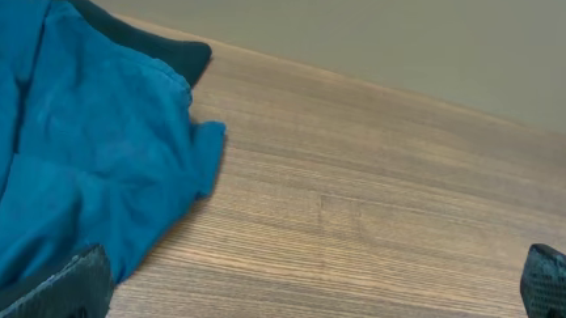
How much does the wrist need to advance for the fingertips to be even with the blue cloth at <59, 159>?
Answer:
The blue cloth is 0.191 m ahead.
Lateral offset direction of the blue cloth relative to the TCP: left or right?
Answer:
Hmm, left.
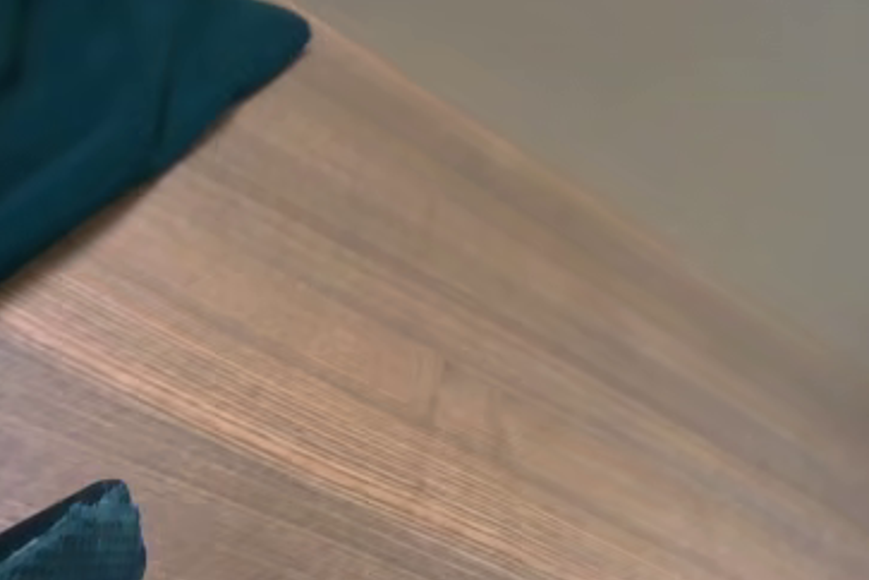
How much does the wrist need to advance for the fingertips to be even with the dark cloth at <8, 51>?
Answer:
The dark cloth at <8, 51> is 0.259 m ahead.
Lateral offset direction of the dark cloth at <8, 51> relative to the TCP: left or right?
Answer:
Hmm, left.
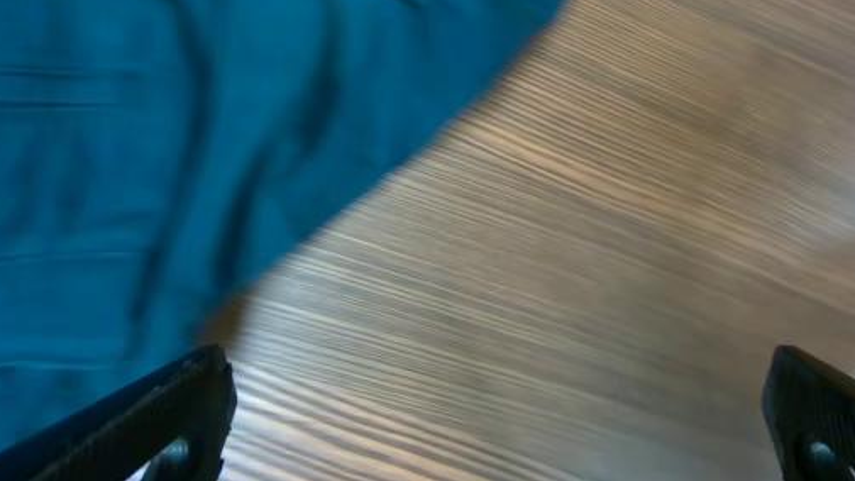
How much does the wrist need to advance for the fingertips to be even with the blue cloth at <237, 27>?
Answer:
The blue cloth is 0.144 m ahead.
Lateral offset direction of the blue cloth relative to the TCP: left or right?
Answer:
Hmm, left.
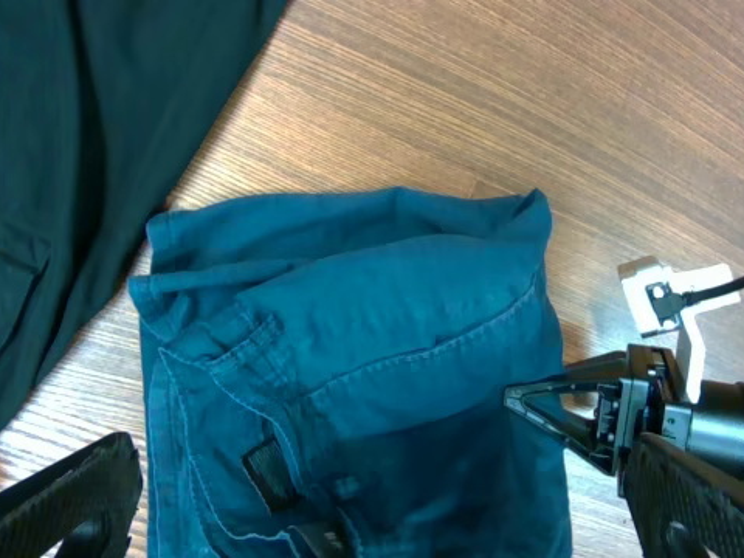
How much does the wrist need to advance for the fingertips to be even with the blue cloth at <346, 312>?
Answer:
The blue cloth is 0.190 m ahead.
Lateral offset direction of the dark garment at <61, 95> relative to the TCP: left or right?
Answer:
Hmm, left.
